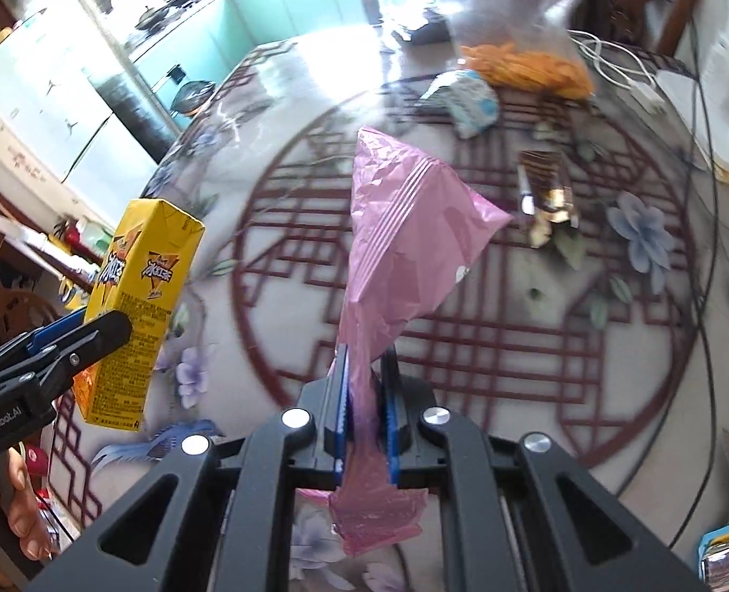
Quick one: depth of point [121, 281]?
133 mm
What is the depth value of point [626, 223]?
206 mm
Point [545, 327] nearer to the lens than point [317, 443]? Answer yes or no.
No
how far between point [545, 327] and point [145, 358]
245 mm
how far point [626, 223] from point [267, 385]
316 mm
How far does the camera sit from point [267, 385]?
229 mm
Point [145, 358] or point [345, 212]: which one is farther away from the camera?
Point [345, 212]
